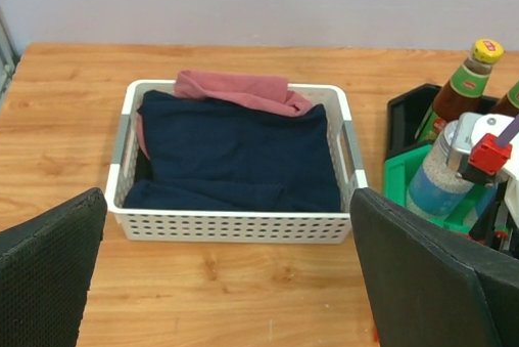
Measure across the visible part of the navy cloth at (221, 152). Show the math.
True span ≈ 23.6 cm
Edges: (147, 149), (330, 157)
Span in the image = sqrt((330 - 147)^2 + (157 - 149)^2) = 183 px
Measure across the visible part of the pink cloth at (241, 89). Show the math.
True span ≈ 18.1 cm
Edges: (177, 78), (309, 101)
Span in the image = sqrt((309 - 177)^2 + (101 - 78)^2) = 134 px
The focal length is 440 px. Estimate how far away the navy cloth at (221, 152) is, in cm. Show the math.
Distance from the camera = focal length * true span / span in the image = 440 * 23.6 / 183 = 56.7 cm
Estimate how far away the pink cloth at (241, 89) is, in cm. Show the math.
Distance from the camera = focal length * true span / span in the image = 440 * 18.1 / 134 = 59.4 cm
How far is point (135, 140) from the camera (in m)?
0.584
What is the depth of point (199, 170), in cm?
53.6
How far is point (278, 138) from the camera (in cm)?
58.3
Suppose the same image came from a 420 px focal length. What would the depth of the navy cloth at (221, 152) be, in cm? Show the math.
Distance from the camera = focal length * true span / span in the image = 420 * 23.6 / 183 = 54.2 cm
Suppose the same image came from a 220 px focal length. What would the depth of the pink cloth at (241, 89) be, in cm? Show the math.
Distance from the camera = focal length * true span / span in the image = 220 * 18.1 / 134 = 29.7 cm
